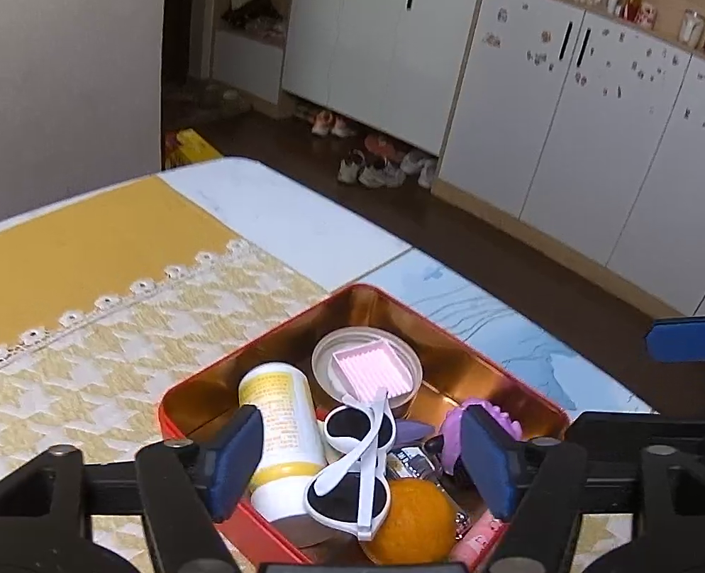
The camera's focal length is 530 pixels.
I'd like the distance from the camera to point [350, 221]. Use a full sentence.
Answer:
Point [350, 221] is at a depth of 0.569m.
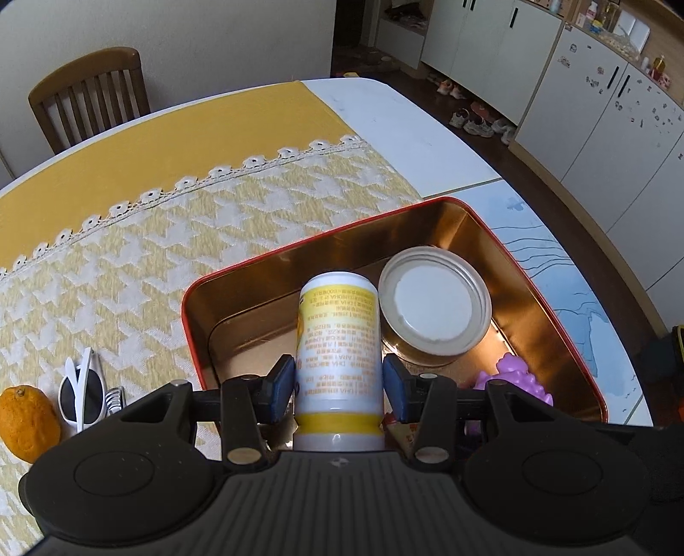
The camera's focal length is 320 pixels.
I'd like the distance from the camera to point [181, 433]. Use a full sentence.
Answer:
Point [181, 433] is at a depth of 0.069m.
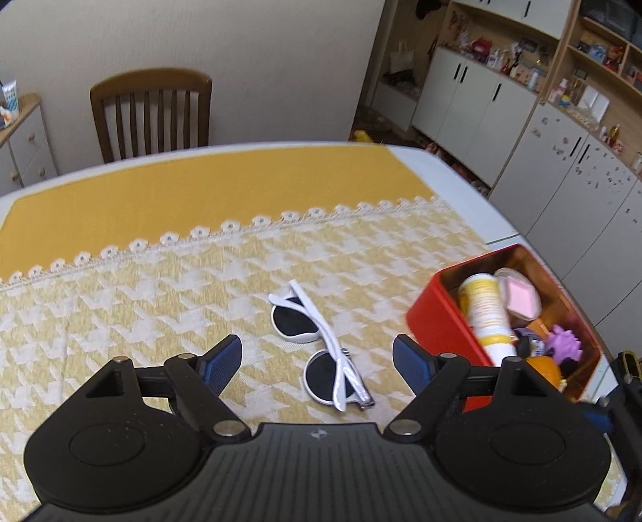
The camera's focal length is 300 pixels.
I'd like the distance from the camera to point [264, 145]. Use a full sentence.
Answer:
Point [264, 145] is at a depth of 0.452m.
